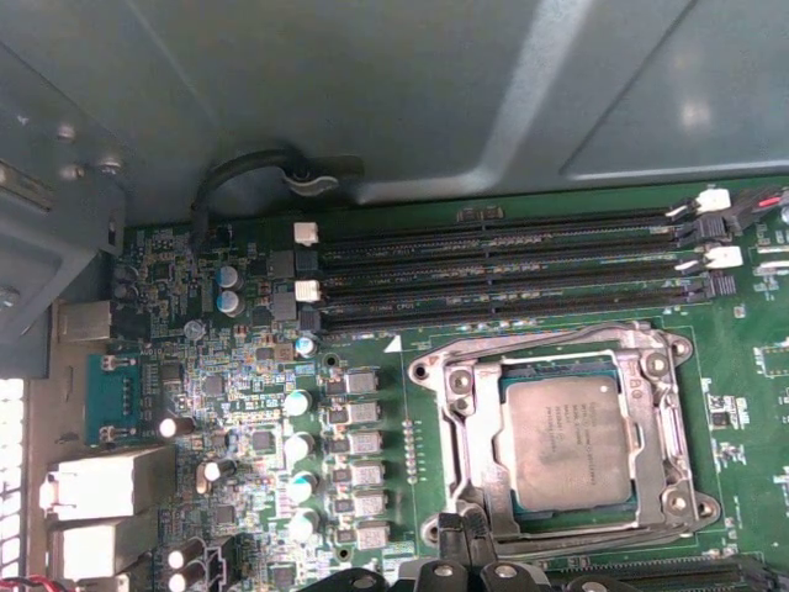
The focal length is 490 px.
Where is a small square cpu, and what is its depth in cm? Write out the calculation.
Pixel: (570, 442)
Opposite edges: (555, 377), (570, 510)
Size in pixels = √((570 - 555)² + (510 - 377)²) = 134 px
Actual size ≈ 4.4 cm
Distance = focal length × actual size / size in pixels = 490 × 4.4 / 134 = 16.1 cm
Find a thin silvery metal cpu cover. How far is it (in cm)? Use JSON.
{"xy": [580, 358], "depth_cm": 17.3}
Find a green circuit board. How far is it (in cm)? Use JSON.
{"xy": [395, 419], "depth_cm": 17.4}
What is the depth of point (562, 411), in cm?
16.6
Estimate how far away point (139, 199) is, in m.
0.162
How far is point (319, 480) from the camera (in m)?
0.171
